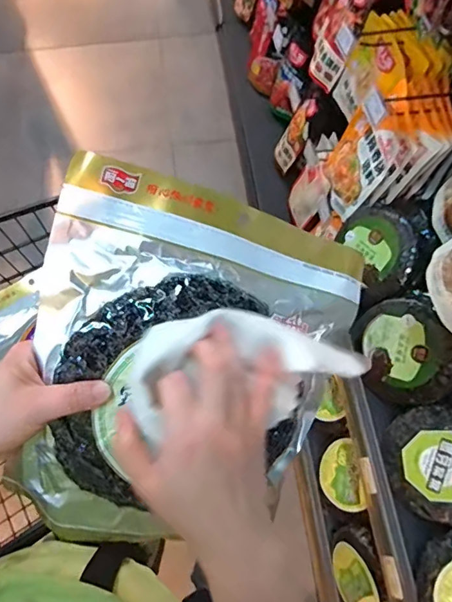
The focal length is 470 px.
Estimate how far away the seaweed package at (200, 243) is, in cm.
38.6
